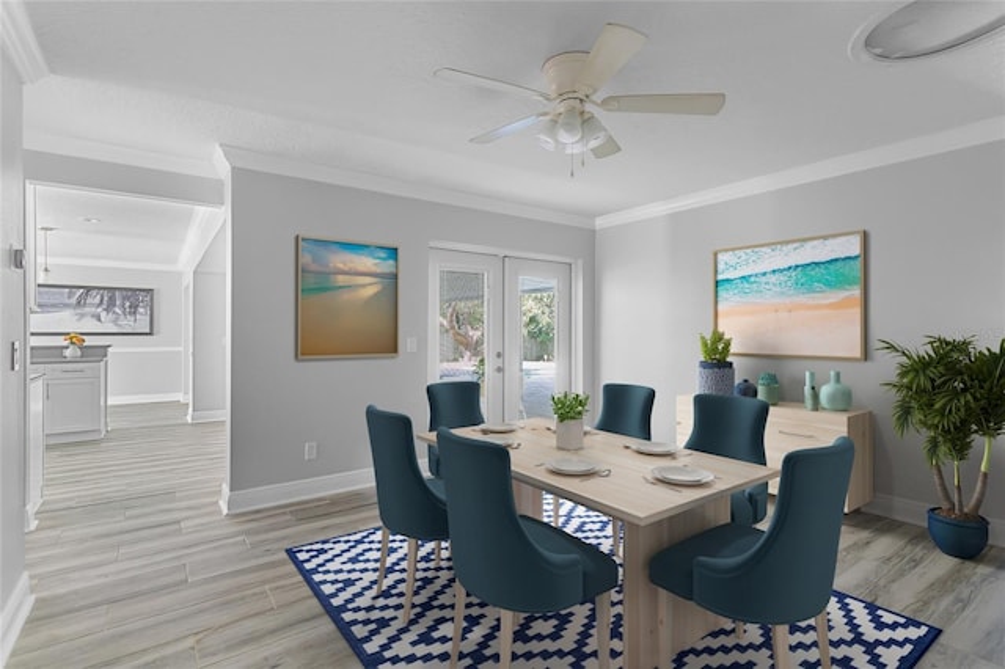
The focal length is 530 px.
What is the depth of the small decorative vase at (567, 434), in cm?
258.4
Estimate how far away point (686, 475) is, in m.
2.031
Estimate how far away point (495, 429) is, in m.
2.982
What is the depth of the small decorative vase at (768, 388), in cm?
391.8
